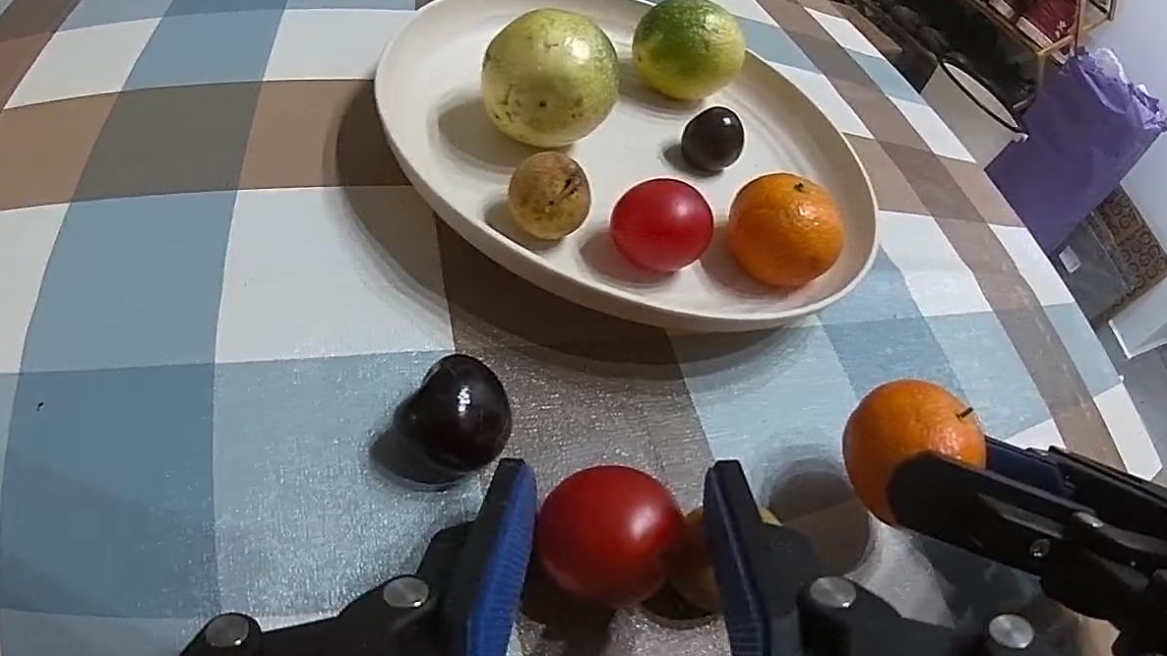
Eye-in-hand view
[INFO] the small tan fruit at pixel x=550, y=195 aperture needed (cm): 2.4
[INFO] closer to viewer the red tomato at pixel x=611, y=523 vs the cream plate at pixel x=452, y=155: red tomato
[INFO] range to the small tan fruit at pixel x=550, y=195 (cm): 17.0
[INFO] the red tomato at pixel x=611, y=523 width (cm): 2.8
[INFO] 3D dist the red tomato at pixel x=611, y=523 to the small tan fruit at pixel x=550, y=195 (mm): 95
